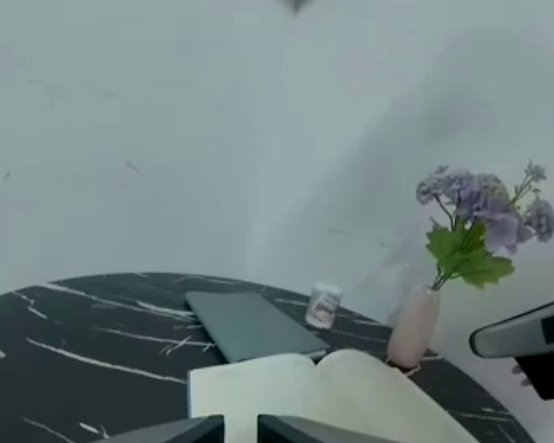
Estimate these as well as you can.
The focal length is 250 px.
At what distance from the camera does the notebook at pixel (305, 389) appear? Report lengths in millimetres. 206 millimetres.
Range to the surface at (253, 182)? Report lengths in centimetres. 76.3 centimetres.
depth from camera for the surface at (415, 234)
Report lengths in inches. 20.3 inches.
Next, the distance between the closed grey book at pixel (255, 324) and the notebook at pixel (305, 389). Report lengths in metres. 0.150 metres.
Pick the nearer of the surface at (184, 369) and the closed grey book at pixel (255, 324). The surface at (184, 369).
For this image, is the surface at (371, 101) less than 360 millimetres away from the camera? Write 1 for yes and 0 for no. 0
